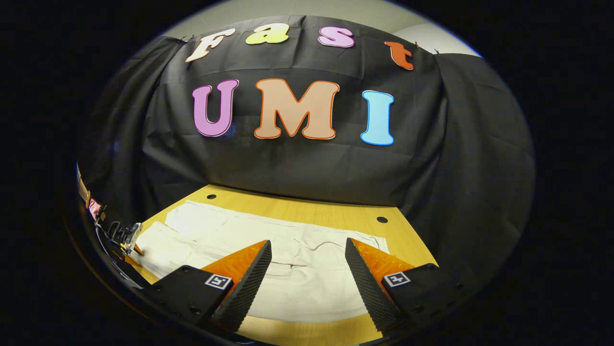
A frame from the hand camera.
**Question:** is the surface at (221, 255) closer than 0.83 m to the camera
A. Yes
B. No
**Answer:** A.

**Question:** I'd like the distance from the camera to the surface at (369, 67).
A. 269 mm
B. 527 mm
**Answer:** B.

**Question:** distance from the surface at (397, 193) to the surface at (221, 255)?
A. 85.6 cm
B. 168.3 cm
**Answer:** A.

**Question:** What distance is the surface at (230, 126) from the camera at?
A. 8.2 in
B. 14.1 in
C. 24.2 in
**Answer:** C.

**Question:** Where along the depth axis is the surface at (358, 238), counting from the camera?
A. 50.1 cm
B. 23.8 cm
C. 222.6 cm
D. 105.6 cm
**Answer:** A.

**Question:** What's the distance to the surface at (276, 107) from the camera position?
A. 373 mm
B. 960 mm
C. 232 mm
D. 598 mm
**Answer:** D.

